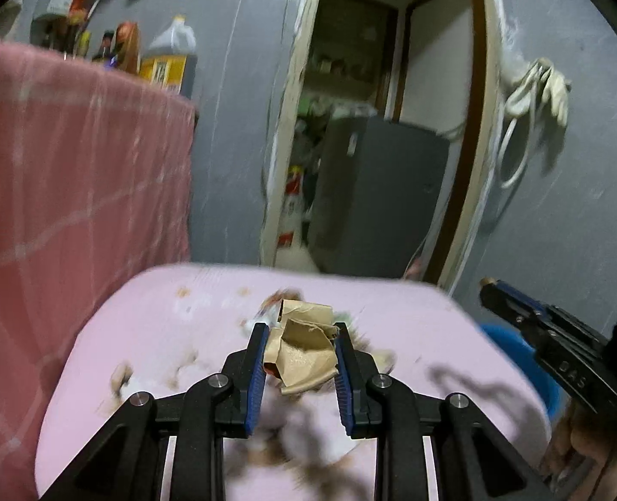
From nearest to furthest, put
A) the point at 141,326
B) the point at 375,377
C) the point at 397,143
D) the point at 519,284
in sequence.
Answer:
1. the point at 375,377
2. the point at 141,326
3. the point at 519,284
4. the point at 397,143

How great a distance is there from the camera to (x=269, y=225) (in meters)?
0.725

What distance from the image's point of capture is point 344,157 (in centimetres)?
119.5

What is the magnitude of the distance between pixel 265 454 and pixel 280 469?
14 millimetres

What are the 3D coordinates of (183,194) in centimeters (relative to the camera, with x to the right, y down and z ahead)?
(-27.0, -12.6, 51.9)

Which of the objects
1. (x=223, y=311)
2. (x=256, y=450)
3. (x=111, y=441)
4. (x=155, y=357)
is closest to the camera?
(x=111, y=441)

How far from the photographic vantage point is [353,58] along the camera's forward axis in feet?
5.295

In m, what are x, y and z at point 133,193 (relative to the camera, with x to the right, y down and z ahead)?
(-0.230, -0.079, 0.287)

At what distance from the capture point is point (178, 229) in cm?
51.3

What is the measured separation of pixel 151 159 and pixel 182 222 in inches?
9.14

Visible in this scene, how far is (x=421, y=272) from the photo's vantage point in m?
1.213

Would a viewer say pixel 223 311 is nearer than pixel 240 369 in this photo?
No

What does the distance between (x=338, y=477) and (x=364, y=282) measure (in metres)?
0.287

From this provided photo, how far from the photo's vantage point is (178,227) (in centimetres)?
51.3

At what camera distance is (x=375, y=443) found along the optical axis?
134 millimetres

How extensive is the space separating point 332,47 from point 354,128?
110.6 centimetres

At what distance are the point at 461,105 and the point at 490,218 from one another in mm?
641

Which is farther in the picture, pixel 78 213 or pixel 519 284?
pixel 519 284

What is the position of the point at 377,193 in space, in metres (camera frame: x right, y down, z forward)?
(0.308, -0.254, 1.128)

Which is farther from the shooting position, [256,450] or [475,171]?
[475,171]

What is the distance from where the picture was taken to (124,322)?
196mm

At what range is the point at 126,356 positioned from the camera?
6.33 inches

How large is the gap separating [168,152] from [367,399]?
0.461 meters
